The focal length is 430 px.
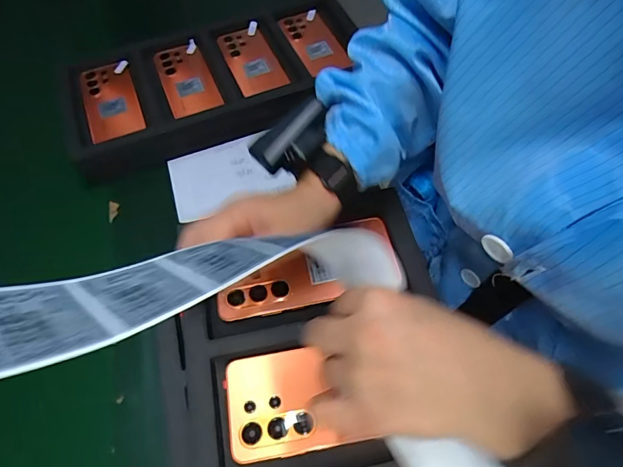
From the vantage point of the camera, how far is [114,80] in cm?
67.7

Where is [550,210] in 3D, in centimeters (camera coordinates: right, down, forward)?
(12.0, -1.2, 21.2)

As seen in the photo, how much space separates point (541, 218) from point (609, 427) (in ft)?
0.32

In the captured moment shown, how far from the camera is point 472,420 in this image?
200mm

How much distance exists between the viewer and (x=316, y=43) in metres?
0.71

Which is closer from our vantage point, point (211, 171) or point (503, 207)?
point (503, 207)

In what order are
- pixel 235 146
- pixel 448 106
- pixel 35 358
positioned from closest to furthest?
pixel 35 358 → pixel 448 106 → pixel 235 146

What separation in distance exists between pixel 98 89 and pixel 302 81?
316 mm

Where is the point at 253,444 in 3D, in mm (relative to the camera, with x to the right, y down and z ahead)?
(-44, 160, 325)

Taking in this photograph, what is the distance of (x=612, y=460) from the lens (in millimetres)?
150

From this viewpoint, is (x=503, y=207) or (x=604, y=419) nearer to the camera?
(x=604, y=419)

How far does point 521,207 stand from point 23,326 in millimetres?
223

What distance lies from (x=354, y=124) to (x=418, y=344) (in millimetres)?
193

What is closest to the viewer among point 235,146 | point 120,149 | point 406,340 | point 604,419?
point 604,419

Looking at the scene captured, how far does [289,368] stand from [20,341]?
0.25 meters

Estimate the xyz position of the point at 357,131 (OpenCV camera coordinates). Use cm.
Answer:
(3.7, -8.2, 33.9)

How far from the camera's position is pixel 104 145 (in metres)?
0.60

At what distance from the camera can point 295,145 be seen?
0.34 m

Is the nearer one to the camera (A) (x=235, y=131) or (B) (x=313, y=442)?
(B) (x=313, y=442)

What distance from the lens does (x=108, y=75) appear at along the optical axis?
0.68 metres

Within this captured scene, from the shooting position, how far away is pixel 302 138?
0.34 m

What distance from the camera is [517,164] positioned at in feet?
0.77

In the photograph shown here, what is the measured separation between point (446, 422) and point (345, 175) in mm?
199
